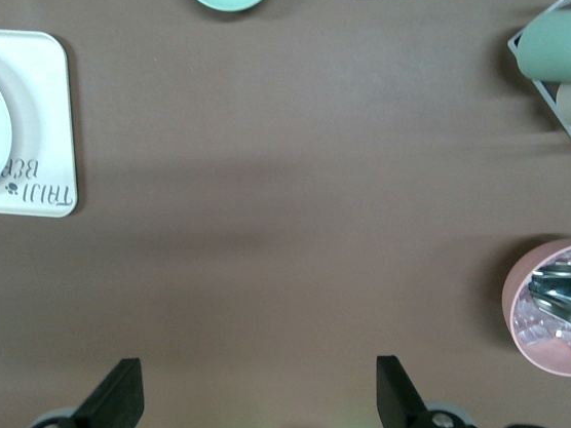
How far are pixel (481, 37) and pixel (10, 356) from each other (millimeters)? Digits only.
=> 907
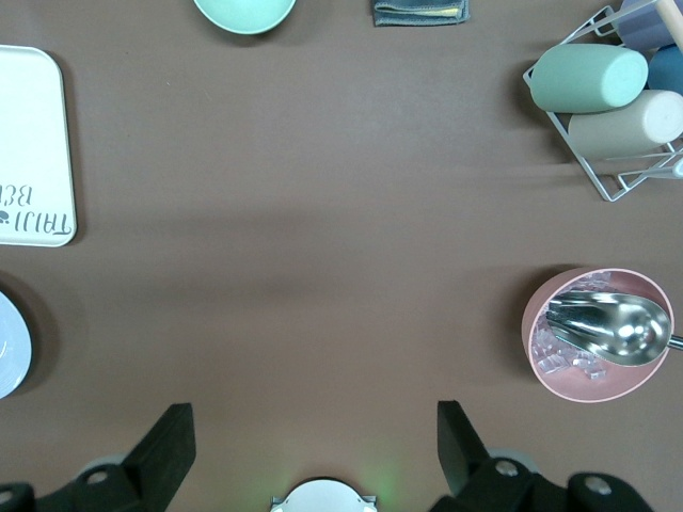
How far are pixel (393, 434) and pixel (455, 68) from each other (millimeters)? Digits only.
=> 568
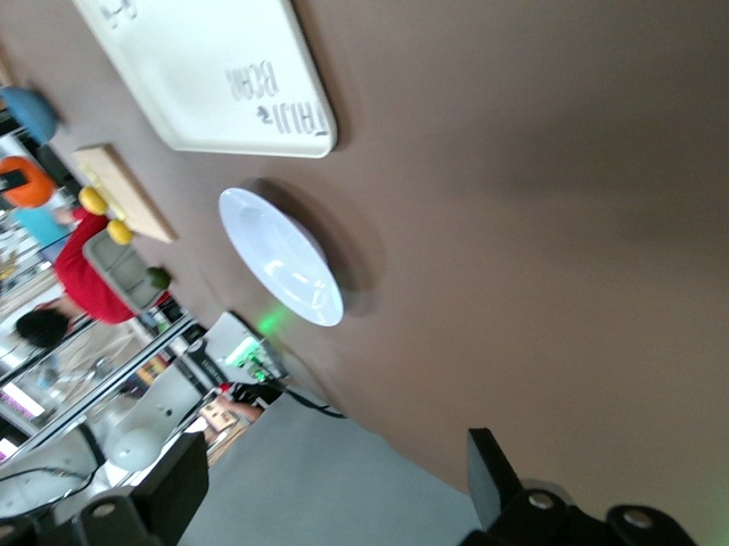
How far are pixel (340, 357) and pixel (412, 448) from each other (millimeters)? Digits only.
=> 234
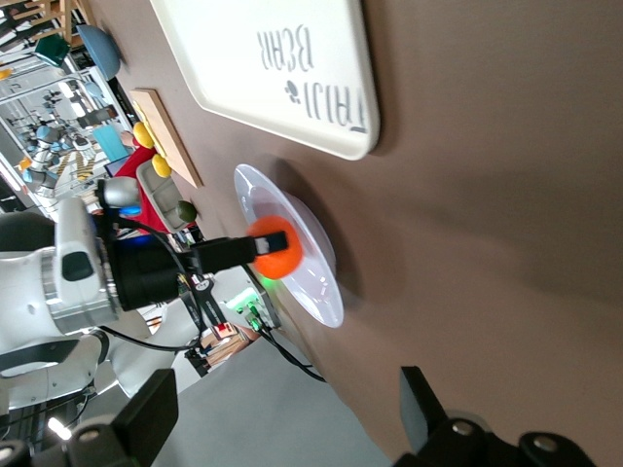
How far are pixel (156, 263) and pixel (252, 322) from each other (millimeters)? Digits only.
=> 658
